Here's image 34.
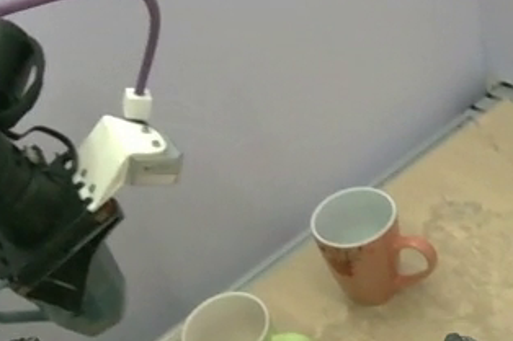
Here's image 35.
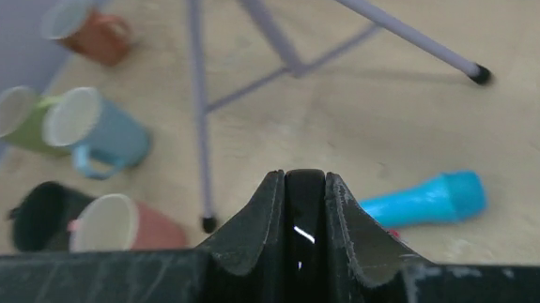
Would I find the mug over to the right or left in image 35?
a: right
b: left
b
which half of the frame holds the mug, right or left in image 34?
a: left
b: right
b
